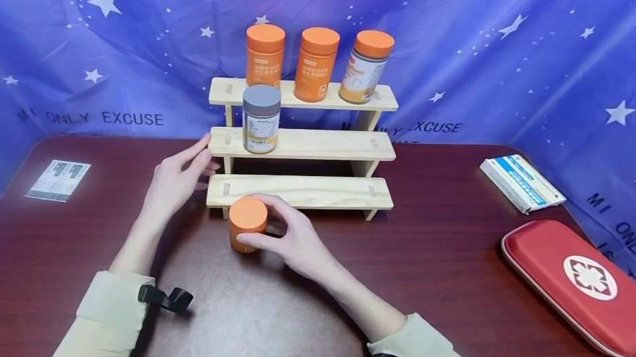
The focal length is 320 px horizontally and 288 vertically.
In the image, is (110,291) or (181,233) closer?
(110,291)

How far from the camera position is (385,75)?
581 millimetres

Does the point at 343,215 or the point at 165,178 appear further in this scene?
the point at 343,215

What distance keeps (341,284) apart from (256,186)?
211 millimetres

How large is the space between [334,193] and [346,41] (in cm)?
26.5

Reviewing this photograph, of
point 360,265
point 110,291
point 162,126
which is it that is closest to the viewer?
point 110,291

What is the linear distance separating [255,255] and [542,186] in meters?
0.547

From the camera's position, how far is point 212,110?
0.584 meters

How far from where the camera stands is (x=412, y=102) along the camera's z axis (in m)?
0.602

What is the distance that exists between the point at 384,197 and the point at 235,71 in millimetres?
341

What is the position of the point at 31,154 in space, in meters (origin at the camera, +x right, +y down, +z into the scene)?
(-0.526, -0.048, 0.524)

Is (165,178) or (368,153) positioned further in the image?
(368,153)

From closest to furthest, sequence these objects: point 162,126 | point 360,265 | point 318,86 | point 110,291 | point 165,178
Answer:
point 110,291, point 165,178, point 318,86, point 360,265, point 162,126

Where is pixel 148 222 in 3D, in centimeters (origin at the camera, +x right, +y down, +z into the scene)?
(-21.4, 6.2, 38.5)

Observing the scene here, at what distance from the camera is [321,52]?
0.430m

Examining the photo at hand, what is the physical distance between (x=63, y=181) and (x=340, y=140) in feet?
1.594

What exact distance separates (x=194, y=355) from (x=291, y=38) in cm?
49.9

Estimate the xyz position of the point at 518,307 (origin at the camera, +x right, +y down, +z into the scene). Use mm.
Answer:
(291, 208, 524)

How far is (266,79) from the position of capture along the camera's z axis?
1.460 ft

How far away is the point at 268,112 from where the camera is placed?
42.2 centimetres

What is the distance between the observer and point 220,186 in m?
0.502

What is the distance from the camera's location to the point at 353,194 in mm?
534

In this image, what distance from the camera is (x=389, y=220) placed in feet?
1.907
